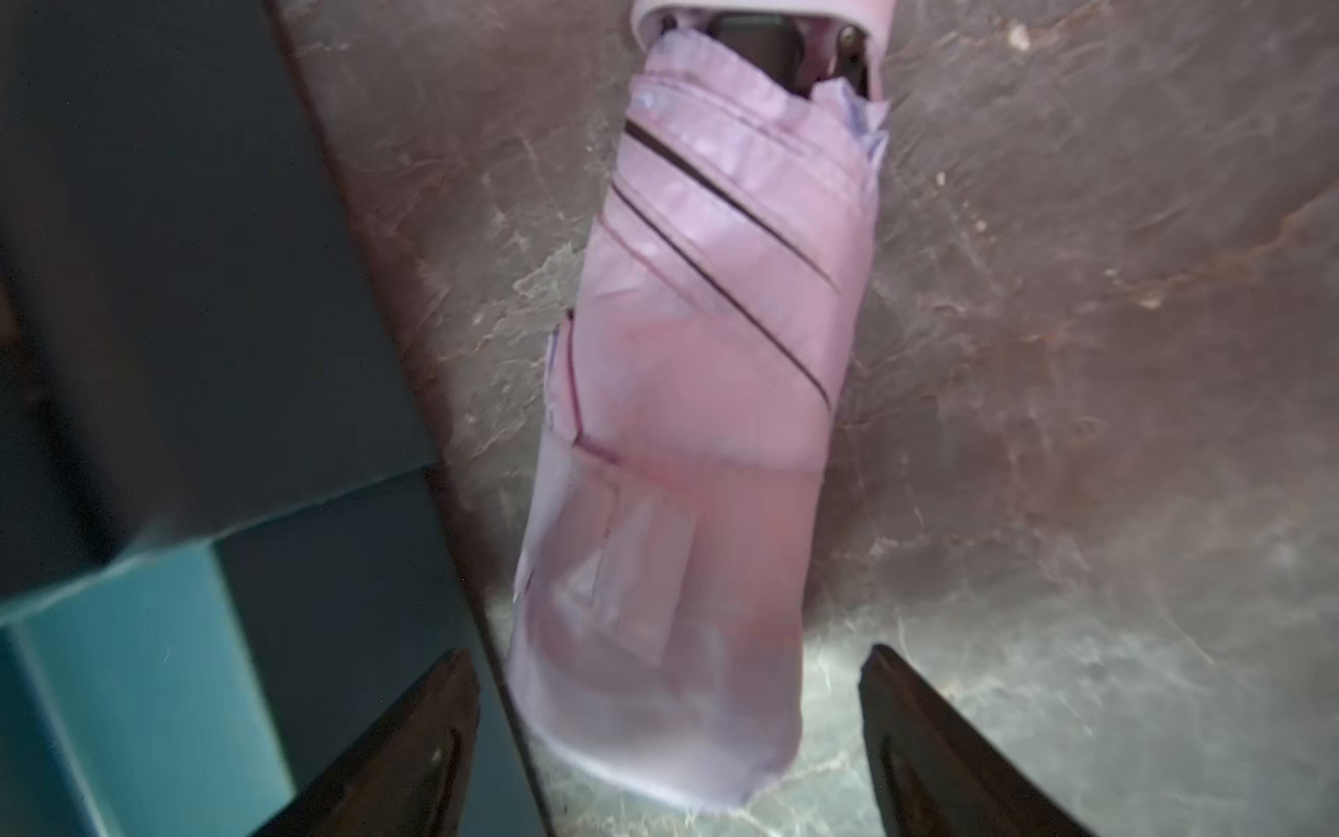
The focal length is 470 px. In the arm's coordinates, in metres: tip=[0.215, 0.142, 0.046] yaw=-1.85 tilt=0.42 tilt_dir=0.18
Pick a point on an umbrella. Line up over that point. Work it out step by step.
Umbrella: pixel (695, 406)
Spot straight below the gripper: (664, 677)
Error right in the image ≈ 0.005 m
Error up in the image ≈ 0.051 m
Image right, in the arm's axes = (cos(yaw), sin(yaw)) = (cos(-1.85), sin(-1.85)) = (-0.276, -0.961)
Image up, in the arm's axes = (-sin(yaw), cos(yaw)) = (0.961, -0.276)
Move = error right × image right + error up × image up = 0.005 × (-0.276, -0.961) + 0.051 × (0.961, -0.276) = (0.048, -0.019) m
New position = tip + move = (0.215, 0.142) + (0.048, -0.019) = (0.263, 0.123) m
Distance to move = √(0.048² + (-0.019)²) = 0.052 m
Lined up before the move (within 0.02 m)? 0.052 ≥ 0.02, so no
